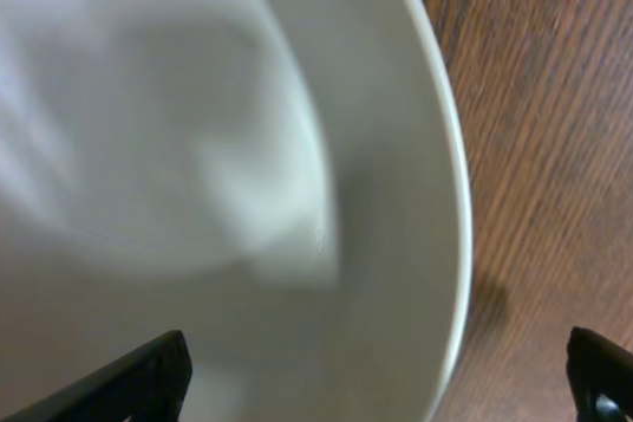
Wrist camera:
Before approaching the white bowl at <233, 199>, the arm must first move 46 mm to the left and 21 mm up.
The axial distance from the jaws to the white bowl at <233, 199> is 47 mm.
